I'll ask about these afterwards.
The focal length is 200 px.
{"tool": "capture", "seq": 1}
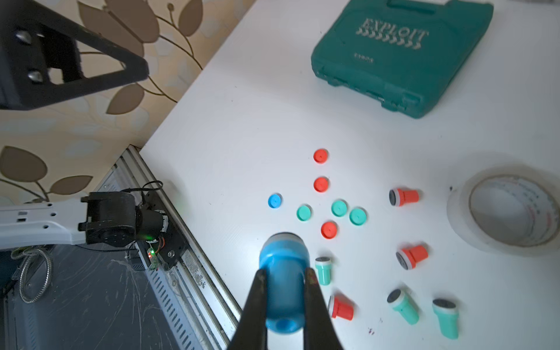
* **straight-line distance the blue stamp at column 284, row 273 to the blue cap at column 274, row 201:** 30 cm
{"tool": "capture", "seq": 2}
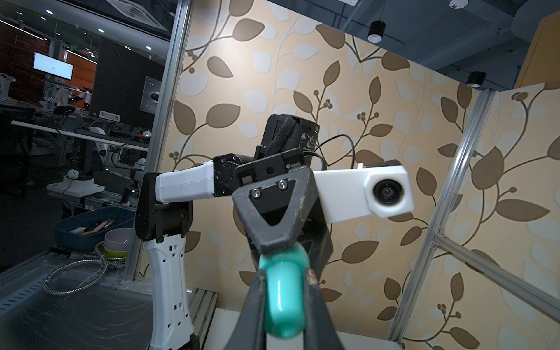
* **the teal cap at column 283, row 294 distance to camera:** 8 cm
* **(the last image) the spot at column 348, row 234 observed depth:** 76 cm
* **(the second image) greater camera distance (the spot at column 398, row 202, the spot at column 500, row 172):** the spot at column 500, row 172
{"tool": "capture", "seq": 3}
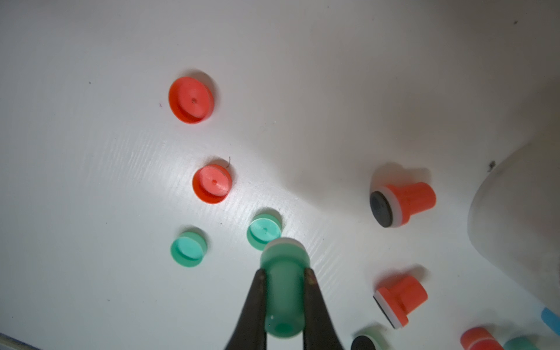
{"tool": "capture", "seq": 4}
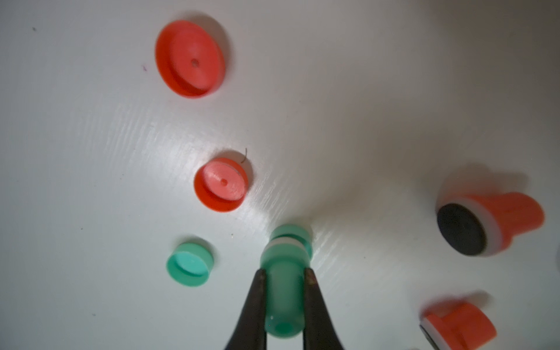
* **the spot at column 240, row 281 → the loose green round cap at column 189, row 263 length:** 3 cm
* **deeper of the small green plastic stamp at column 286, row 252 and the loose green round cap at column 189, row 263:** the loose green round cap
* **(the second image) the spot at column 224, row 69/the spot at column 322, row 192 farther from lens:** the spot at column 224, row 69
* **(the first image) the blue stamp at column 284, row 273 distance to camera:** 9 cm
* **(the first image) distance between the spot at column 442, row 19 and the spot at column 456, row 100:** 13 cm
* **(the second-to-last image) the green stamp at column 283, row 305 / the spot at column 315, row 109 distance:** 10 cm
